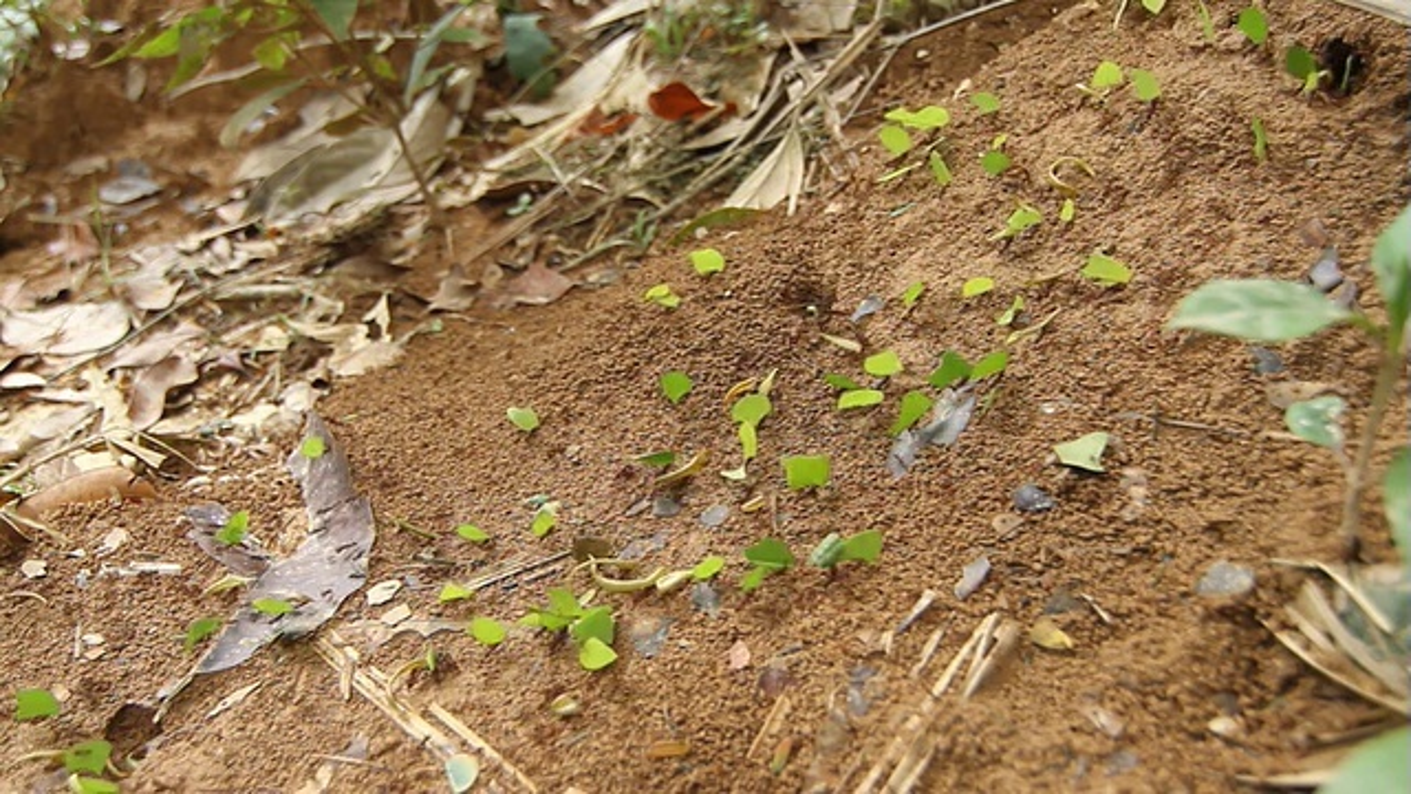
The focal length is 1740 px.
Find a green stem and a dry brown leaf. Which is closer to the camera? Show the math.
Green stem: pixel (1370, 440), depth ≈ 44.8 cm
Dry brown leaf: pixel (87, 490), depth ≈ 68.6 cm
Depths: 44.8 < 68.6
Closer: green stem
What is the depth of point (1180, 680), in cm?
46.2
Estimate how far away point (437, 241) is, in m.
0.831
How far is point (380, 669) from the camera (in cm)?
56.4
